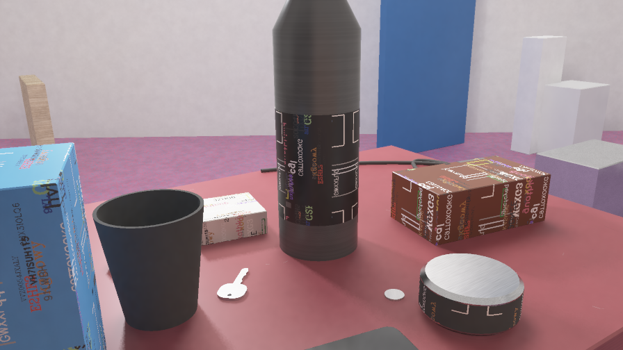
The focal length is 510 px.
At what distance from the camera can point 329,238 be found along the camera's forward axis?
53.1 cm

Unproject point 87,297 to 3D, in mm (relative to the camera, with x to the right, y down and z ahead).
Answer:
(-141, 78, 324)

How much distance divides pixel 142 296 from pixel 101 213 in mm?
77

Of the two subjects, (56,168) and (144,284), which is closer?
(56,168)

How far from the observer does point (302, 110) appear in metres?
0.490

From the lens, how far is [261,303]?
0.462 meters

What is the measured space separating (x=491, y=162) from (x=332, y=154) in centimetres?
26.5

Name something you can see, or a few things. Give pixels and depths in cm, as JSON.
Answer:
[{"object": "coin", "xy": [394, 294], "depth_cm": 46.9}, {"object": "box", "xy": [232, 218], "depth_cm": 58.1}, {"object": "cup", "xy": [154, 254], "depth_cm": 39.3}, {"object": "can", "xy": [471, 294], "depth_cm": 40.6}]

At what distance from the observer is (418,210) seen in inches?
23.20

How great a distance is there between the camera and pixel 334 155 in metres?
0.505

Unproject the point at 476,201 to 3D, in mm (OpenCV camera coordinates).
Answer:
(185, 29, 574)

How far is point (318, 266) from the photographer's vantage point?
1.728ft

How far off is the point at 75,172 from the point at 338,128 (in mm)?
247

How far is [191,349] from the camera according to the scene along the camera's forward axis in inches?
15.74

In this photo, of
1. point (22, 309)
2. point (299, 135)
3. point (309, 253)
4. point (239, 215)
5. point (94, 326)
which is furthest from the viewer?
point (239, 215)

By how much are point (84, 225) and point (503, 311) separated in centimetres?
31.7

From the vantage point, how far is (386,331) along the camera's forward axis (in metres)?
0.405

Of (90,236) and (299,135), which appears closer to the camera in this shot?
(299,135)
